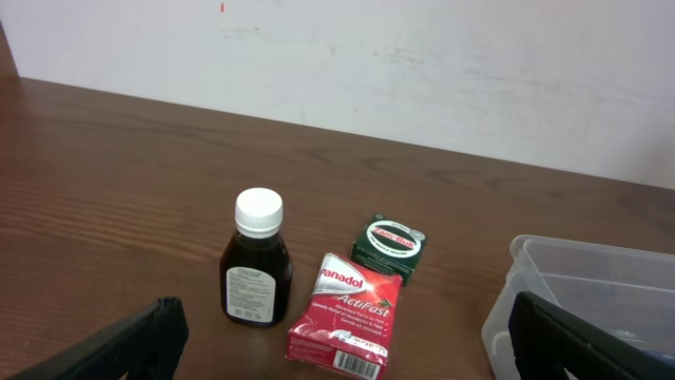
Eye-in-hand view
The surface at x=92, y=89 and the surface at x=309, y=278: which is further from the camera? surface at x=92, y=89
Between the surface at x=62, y=112 and the surface at x=547, y=333, which is further from where the shot was taken? surface at x=62, y=112
Between the surface at x=547, y=333 and the surface at x=367, y=306, how far is it in centimetres? 19.0
Please tell me the depth of the surface at x=1, y=165 as seen from the camera. Give it in centimetres. 38.3
depth of the surface at x=522, y=293
Give it in centimetres. 9.0
how far the surface at x=522, y=293 from the surface at x=1, y=165
Give it in centimetres. 52.4
Compute the depth of the surface at x=367, y=306 in camera coordinates. Give it in centimetres. 25.8
Please determine how far apart the surface at x=309, y=278 and the surface at x=92, y=89 are. Give it in centimetres. 55.5
